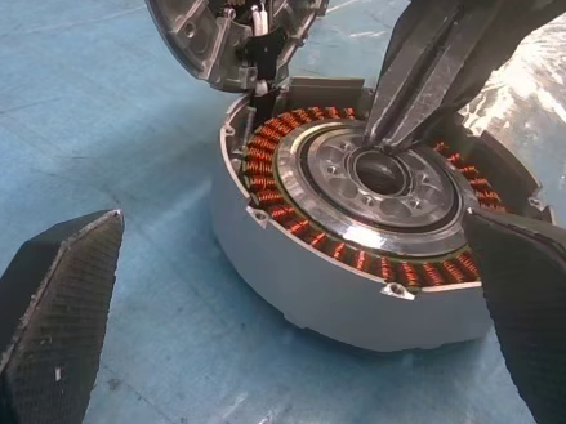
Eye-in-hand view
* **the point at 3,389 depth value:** 0.06 m
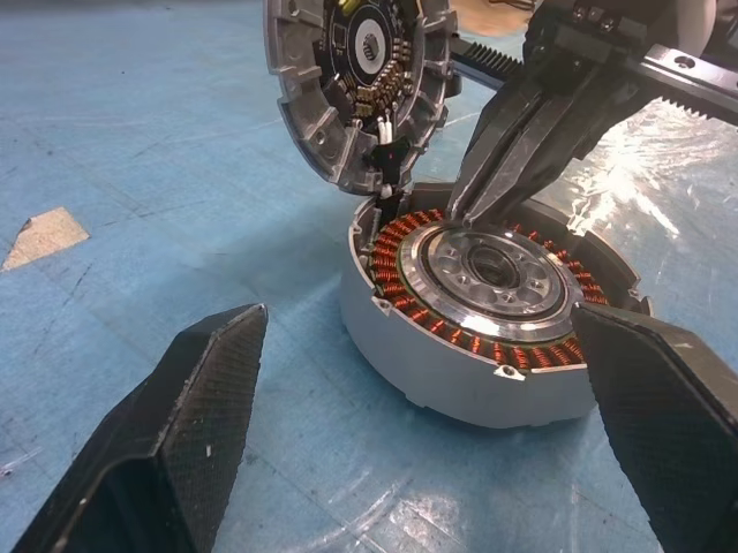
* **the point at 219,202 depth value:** 0.20 m
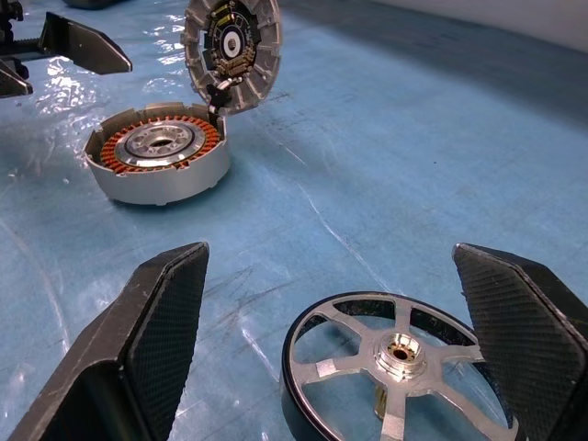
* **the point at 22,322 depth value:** 0.18 m
